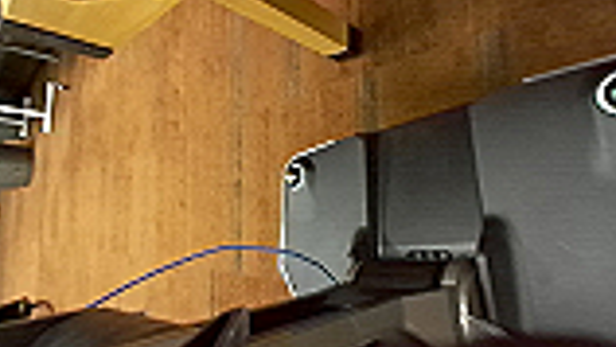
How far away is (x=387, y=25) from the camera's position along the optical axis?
3.124 feet

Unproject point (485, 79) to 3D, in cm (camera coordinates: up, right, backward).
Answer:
(20.7, 39.1, -78.1)

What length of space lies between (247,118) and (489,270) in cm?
109.4

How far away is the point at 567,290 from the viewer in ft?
1.38

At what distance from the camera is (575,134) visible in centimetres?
44.0

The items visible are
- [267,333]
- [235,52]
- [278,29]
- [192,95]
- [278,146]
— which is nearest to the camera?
[267,333]

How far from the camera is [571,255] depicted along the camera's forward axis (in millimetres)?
425

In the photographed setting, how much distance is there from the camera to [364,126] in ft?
3.24

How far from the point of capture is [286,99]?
122.3 cm

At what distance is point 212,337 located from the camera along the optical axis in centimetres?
12.8

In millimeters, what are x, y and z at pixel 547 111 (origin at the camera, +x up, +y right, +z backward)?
(82, 313, -464)

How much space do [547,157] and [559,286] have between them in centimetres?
15.9

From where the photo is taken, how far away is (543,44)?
71.1 cm

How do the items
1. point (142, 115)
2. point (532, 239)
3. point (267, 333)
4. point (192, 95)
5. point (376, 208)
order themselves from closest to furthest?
1. point (267, 333)
2. point (532, 239)
3. point (376, 208)
4. point (192, 95)
5. point (142, 115)

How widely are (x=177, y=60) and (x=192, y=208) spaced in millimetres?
814

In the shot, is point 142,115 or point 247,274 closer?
point 247,274

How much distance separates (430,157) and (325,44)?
19.27 inches

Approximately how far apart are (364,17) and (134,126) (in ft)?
5.82

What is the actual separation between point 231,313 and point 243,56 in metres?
1.40

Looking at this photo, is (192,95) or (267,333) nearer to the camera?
(267,333)

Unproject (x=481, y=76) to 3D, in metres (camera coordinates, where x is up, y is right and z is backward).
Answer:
(0.217, 0.385, -0.786)

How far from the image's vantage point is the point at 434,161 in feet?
1.97

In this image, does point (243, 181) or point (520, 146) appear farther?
point (243, 181)
